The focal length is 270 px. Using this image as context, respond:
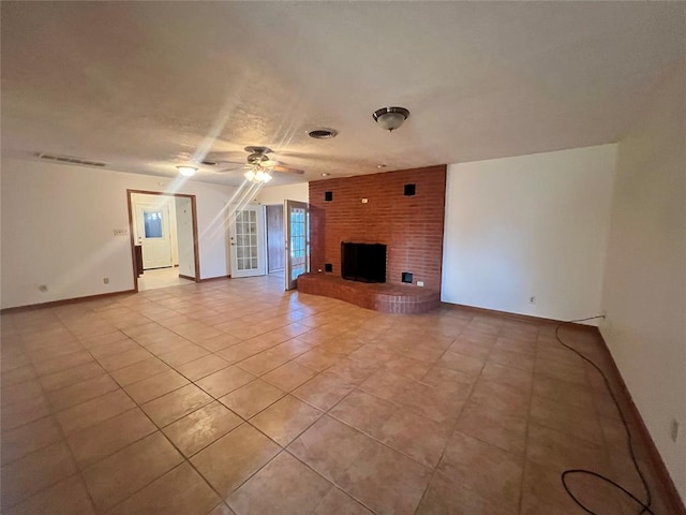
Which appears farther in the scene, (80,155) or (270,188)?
(270,188)

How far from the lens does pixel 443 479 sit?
4.98 ft

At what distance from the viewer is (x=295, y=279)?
20.2 ft

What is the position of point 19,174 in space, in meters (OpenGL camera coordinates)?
(-5.09, 1.31, -4.27)

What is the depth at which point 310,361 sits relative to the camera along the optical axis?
9.24ft

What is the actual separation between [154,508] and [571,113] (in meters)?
4.08

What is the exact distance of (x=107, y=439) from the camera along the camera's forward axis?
5.84 feet

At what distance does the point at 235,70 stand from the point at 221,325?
3.13 meters

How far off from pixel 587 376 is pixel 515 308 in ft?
5.38

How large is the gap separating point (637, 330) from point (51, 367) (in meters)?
5.27

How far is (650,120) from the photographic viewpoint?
90.7 inches

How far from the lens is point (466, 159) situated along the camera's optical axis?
419 centimetres

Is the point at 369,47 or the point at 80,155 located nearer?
the point at 369,47

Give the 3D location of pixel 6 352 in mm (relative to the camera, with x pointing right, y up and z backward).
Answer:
(-3680, -1039, -2969)

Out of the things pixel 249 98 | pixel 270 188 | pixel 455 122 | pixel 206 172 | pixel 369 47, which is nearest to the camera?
pixel 369 47

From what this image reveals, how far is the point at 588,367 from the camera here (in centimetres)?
274

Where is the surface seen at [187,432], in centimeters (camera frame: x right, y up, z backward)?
(-106, -119, -184)

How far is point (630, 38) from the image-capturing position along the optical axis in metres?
1.43

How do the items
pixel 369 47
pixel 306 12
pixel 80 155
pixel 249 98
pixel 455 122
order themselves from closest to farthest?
1. pixel 306 12
2. pixel 369 47
3. pixel 249 98
4. pixel 455 122
5. pixel 80 155

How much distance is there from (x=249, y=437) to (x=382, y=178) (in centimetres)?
461

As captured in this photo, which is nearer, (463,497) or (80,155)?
(463,497)

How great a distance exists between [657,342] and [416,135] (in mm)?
2596

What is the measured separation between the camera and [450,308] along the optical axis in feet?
15.3
